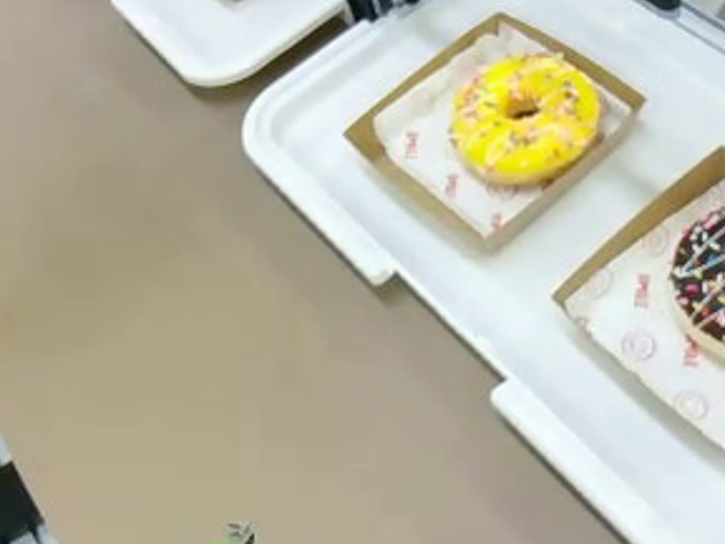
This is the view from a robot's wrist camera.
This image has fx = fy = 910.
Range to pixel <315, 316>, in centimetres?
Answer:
Roughly 54.6 cm.
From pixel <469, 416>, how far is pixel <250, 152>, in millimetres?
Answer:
It comes to 230 mm.
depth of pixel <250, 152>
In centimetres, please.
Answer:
Somewhere near 59.2 cm.
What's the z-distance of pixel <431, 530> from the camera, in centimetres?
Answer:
I'd say 45.9 cm.
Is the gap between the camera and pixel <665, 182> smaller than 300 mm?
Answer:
no
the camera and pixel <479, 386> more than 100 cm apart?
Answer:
no
